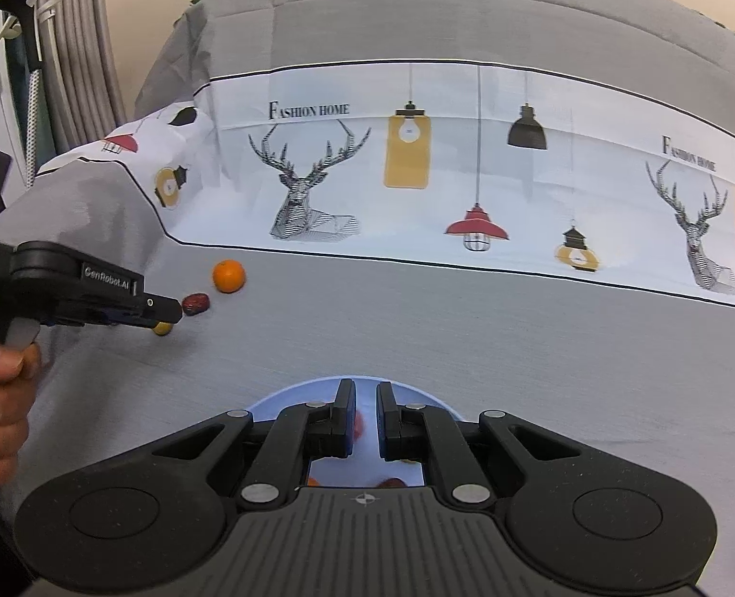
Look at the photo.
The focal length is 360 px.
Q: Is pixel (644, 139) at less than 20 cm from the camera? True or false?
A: False
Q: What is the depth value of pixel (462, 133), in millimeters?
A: Looks like 443 mm.
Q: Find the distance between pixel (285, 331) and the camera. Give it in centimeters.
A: Maybe 34.0 cm.
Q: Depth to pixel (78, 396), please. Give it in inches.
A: Pixel (78, 396) sits about 10.7 in away.
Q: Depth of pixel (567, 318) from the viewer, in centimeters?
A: Approximately 33.1 cm.
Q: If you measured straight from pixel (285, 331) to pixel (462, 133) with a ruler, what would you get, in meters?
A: Estimated: 0.347 m.
